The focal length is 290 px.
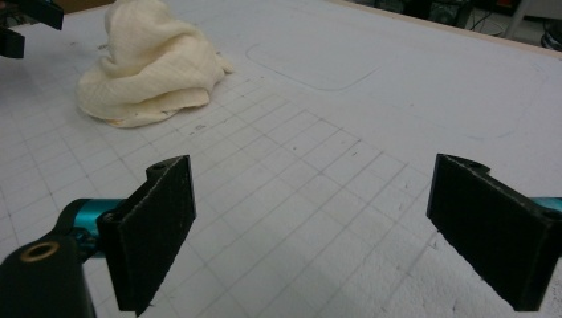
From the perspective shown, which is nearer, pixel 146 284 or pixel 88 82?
pixel 146 284

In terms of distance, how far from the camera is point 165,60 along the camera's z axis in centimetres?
23.6

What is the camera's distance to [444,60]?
31.7cm

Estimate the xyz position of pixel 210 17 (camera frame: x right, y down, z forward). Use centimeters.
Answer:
(-10.9, -21.8, 44.4)

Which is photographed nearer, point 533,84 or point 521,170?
point 521,170

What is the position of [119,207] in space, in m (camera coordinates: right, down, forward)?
(-0.038, 0.012, 0.068)

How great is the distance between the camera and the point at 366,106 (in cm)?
25.6

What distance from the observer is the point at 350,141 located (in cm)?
22.3

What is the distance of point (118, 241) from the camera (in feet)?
0.20

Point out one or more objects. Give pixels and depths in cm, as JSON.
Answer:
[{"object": "cloth", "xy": [150, 68], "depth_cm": 23.2}]

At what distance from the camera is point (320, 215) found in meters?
0.17

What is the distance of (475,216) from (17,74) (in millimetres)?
442

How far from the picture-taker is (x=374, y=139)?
22.3 centimetres

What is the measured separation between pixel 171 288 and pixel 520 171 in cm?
23.0

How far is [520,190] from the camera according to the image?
0.18 metres

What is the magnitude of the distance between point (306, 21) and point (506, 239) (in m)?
0.41

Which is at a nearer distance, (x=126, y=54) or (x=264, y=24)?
(x=126, y=54)
